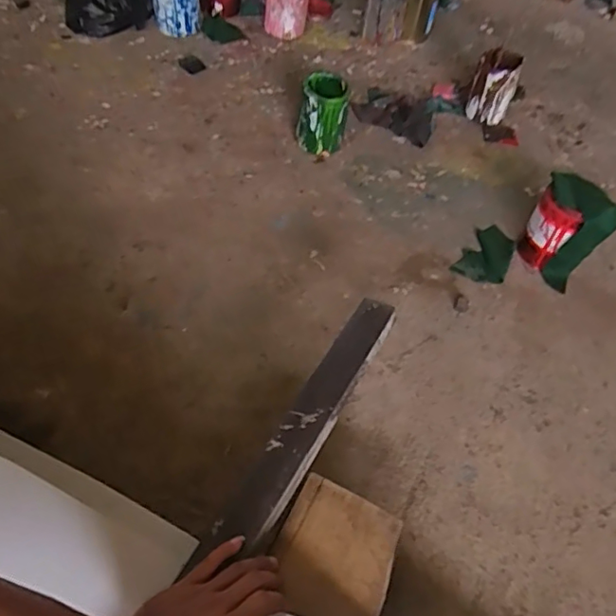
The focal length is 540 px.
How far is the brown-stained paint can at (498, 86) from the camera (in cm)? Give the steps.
Endpoints: (507, 50), (479, 123)
True span ≈ 17.6 cm
Span in the image = √((507 - 479)² + (123 - 50)²) = 78 px
Distance from the camera = focal length · true span / span in the image = 540 · 17.6 / 78 = 121.8 cm
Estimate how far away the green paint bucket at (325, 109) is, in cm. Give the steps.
Endpoints: (330, 72), (317, 157)
True span ≈ 17.8 cm
Span in the image = √((330 - 317)² + (157 - 72)²) = 86 px
Distance from the camera = focal length · true span / span in the image = 540 · 17.8 / 86 = 111.8 cm
